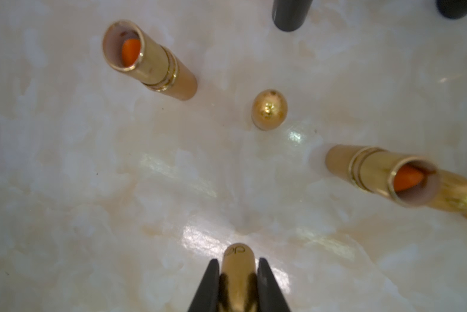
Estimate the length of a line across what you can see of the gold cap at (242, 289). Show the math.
True size: about 1.5 cm
Edges: (219, 288), (257, 290)
Size in the image = sqrt((257 - 219)^2 + (290 - 288)^2) = 38 px
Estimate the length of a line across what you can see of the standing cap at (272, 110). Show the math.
True size: about 1.6 cm
Edges: (252, 106), (286, 113)
Size in the image = sqrt((286 - 252)^2 + (113 - 106)^2) = 35 px
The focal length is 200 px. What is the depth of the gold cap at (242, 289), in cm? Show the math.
Distance from the camera = focal length * true size / size in the image = 200 * 1.5 / 38 = 7.9 cm
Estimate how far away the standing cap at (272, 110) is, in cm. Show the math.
Distance from the camera = focal length * true size / size in the image = 200 * 1.6 / 35 = 9.1 cm
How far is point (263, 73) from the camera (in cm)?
12.3
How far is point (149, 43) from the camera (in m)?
0.073
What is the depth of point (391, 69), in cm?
11.6
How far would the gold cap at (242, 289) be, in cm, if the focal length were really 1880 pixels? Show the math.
Distance from the camera = focal length * true size / size in the image = 1880 * 1.5 / 38 = 74.2 cm
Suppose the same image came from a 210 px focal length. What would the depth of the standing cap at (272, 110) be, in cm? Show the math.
Distance from the camera = focal length * true size / size in the image = 210 * 1.6 / 35 = 9.6 cm
